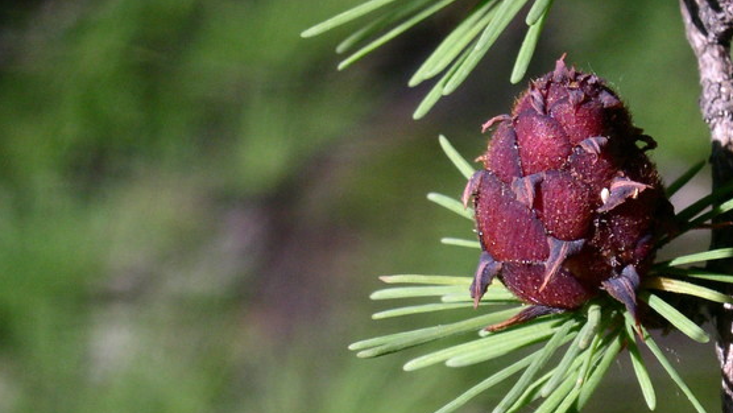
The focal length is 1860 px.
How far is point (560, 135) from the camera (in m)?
0.122
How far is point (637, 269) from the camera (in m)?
0.124
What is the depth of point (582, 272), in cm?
12.3
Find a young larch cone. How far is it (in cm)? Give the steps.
Pixel: (567, 198)
Edges: (564, 61), (567, 308)
Span in the image = √((567 - 564)² + (308 - 61)²) = 247 px
Real span ≈ 1.6 cm
Distance = focal length · real span / span in the image = 1860 · 1.6 / 247 = 12.0 cm
